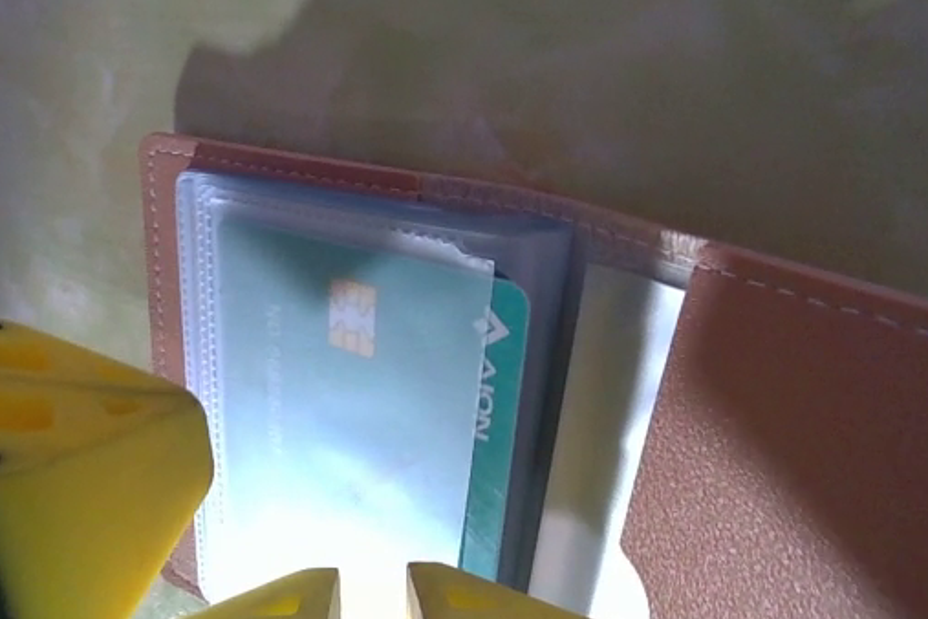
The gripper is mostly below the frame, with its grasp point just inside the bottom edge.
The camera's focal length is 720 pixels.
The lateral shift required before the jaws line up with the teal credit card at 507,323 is 0.7 inches right.
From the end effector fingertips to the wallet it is 2.0 inches.
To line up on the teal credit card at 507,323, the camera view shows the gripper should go up.
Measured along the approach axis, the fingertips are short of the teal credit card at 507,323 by 0.5 inches.
